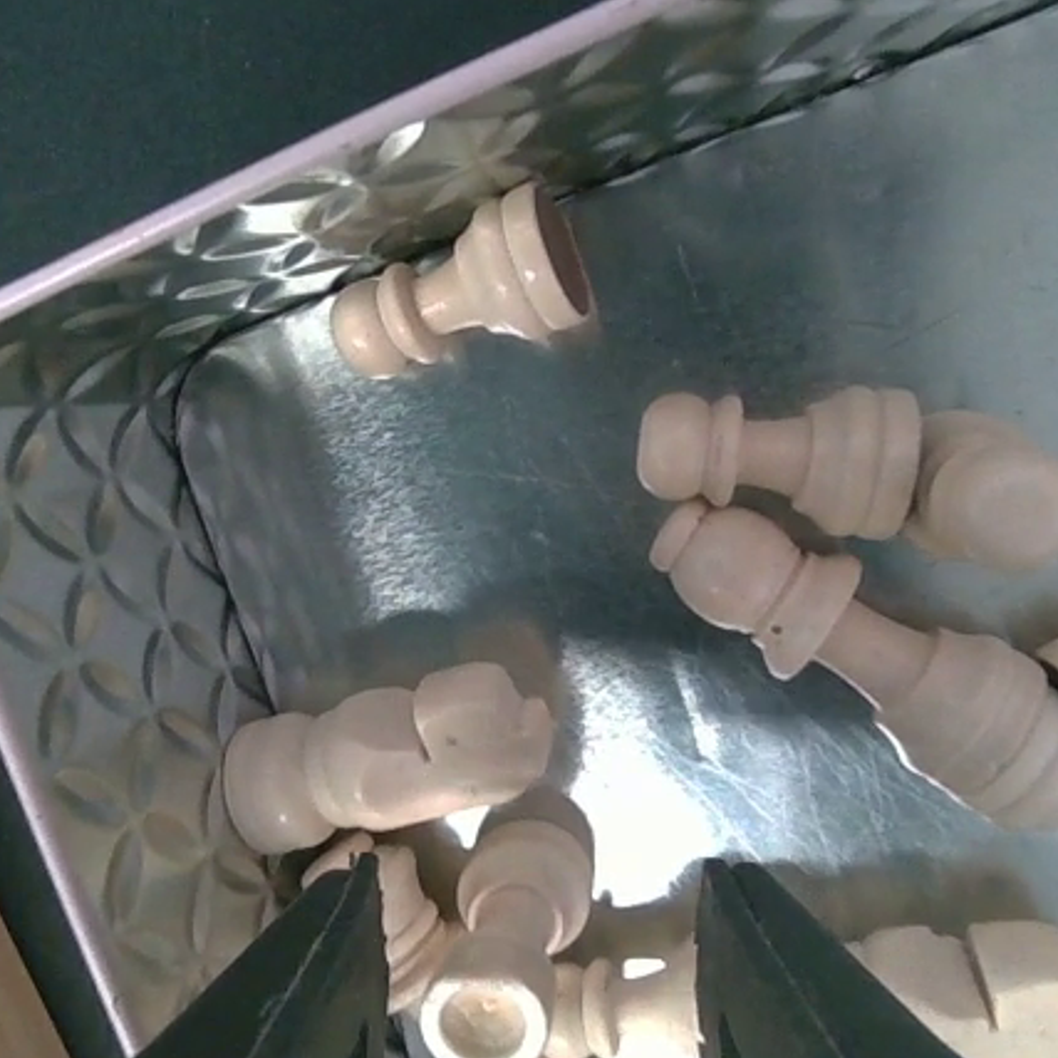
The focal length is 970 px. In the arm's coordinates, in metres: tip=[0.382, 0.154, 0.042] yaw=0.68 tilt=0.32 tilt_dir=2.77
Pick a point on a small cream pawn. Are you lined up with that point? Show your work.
Small cream pawn: pixel (514, 278)
Spot straight below the gripper: (578, 796)
Offset right in the image ≈ -0.004 m
Offset up in the image ≈ 0.062 m
Image right, in the arm's axes = (cos(yaw), sin(yaw)) = (cos(0.68), sin(0.68)) = (0.778, 0.629)
Image up, in the arm's axes = (-sin(yaw), cos(yaw)) = (-0.629, 0.778)
Move = offset right × image right + offset up × image up = -0.004 × (0.778, 0.629) + 0.062 × (-0.629, 0.778) = (-0.042, 0.046) m
New position = tip + move = (0.382, 0.154) + (-0.042, 0.046) = (0.340, 0.200) m
Distance to move = √((-0.042)² + 0.046²) = 0.062 m
Lined up (within 0.02 m)? 0.062 ≥ 0.02, so no
